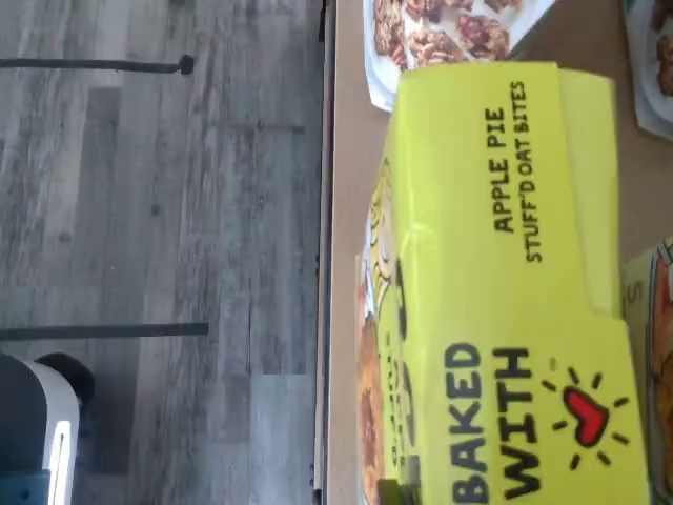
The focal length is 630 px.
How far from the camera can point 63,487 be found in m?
0.66

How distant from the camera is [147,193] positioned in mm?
1042

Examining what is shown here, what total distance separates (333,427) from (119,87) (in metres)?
0.99

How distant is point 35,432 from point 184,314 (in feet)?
1.25

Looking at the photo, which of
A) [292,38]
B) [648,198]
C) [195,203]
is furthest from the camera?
[292,38]

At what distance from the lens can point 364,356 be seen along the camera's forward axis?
230 mm

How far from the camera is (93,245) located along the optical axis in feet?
3.33

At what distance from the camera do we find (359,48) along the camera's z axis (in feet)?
1.02

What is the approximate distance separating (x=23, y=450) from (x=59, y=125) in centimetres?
63.5

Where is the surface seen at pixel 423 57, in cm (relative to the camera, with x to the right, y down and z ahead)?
(3.1, -8.2, 25.3)

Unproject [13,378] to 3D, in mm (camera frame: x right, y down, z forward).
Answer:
(-331, 113, 636)

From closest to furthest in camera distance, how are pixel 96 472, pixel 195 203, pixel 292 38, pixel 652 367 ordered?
pixel 652 367 < pixel 96 472 < pixel 195 203 < pixel 292 38

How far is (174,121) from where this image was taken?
1.08m

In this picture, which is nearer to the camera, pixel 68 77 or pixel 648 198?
pixel 648 198

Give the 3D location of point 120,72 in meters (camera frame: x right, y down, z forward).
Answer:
(-0.389, -0.331, 1.103)

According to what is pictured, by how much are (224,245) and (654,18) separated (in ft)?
2.67

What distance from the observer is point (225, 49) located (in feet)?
3.69

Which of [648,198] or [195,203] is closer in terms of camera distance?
[648,198]

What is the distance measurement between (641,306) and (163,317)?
83.2 cm

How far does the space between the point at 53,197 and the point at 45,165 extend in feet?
0.19

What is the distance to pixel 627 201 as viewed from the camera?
0.30m

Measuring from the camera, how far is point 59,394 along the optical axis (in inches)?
26.64

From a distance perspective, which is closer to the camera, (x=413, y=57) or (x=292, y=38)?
(x=413, y=57)
